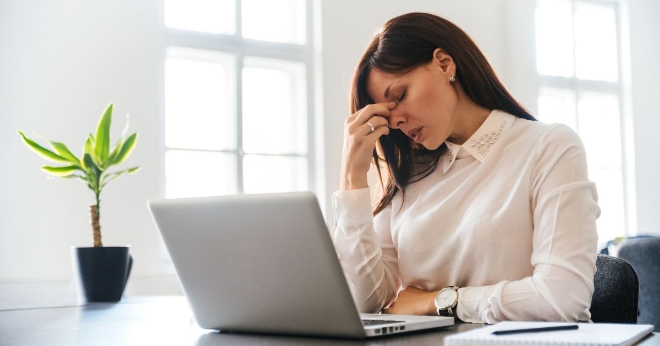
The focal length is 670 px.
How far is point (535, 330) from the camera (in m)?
0.838
